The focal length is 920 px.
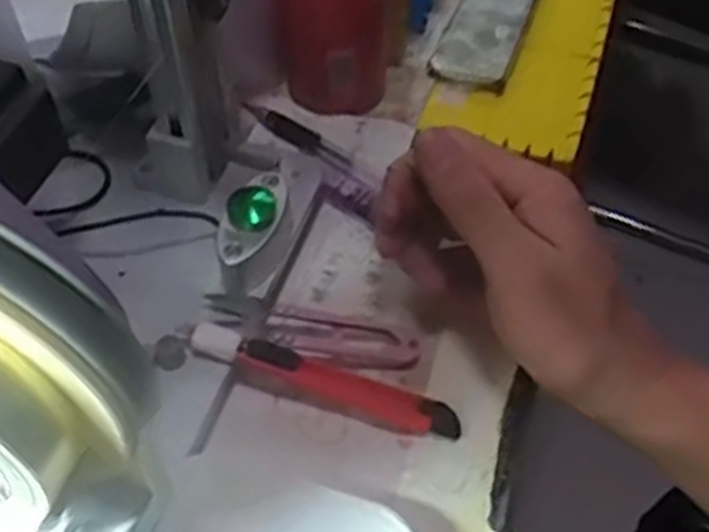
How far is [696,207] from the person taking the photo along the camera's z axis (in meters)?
1.327

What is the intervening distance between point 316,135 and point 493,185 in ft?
0.505

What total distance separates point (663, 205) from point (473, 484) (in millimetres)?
1033

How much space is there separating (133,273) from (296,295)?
8.0 cm

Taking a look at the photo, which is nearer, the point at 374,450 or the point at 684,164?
the point at 374,450

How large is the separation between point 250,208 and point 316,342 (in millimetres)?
70

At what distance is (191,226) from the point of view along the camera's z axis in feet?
1.480

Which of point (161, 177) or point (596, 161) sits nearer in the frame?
point (161, 177)

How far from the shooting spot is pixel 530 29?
1.644 ft

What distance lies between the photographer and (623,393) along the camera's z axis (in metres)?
0.378

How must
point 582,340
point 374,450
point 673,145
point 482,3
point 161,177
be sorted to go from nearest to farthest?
point 582,340
point 374,450
point 161,177
point 482,3
point 673,145

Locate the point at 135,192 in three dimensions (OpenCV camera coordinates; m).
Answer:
(-0.113, -0.038, 0.474)

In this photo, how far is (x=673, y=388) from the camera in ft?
1.242

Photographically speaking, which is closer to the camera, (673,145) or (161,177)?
(161,177)

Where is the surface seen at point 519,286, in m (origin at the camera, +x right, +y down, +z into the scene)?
(0.067, 0.008, 0.375)

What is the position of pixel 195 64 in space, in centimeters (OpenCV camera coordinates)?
(-7.3, -9.3, 41.6)

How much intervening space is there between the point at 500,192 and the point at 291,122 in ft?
0.568

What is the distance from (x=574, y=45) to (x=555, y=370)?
0.679ft

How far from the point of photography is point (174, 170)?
45.6cm

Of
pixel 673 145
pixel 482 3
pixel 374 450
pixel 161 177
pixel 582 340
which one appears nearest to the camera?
pixel 582 340

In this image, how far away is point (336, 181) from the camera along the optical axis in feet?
1.612

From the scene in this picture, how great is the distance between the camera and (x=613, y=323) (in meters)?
0.376

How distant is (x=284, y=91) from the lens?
547 millimetres
